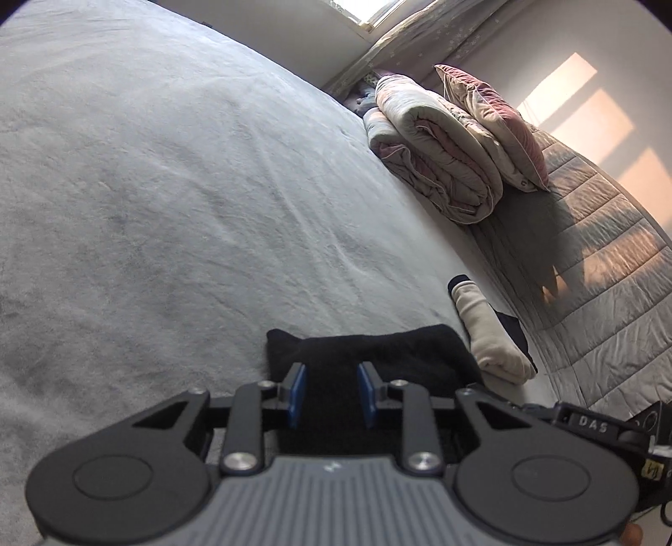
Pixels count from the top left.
the rolled quilt @ (441, 160) depth (from camera) - 90.1 centimeters
depth of the pillow @ (496, 122) - 81.0 centimeters
camera depth of pixel (214, 357) - 18.0 centimeters
